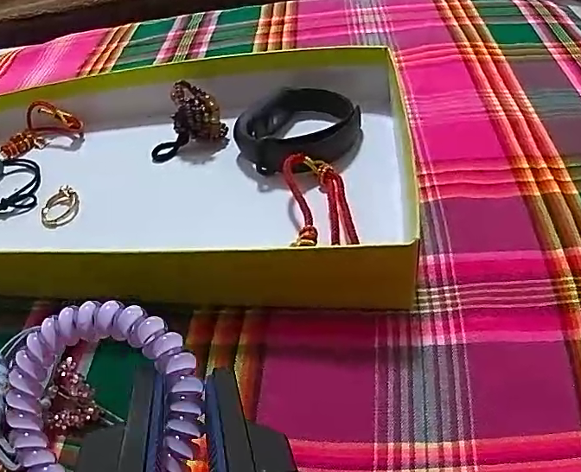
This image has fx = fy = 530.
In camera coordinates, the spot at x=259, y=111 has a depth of 10.4 in.
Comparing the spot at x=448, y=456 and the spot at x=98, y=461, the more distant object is the spot at x=448, y=456.
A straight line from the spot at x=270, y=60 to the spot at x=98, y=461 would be 9.8 in long.
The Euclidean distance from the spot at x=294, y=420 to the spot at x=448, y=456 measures 2.0 in.
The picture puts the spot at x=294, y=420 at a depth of 6.5 in.
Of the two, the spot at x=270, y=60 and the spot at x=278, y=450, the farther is the spot at x=270, y=60.
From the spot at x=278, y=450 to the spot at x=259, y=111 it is 8.0 in.
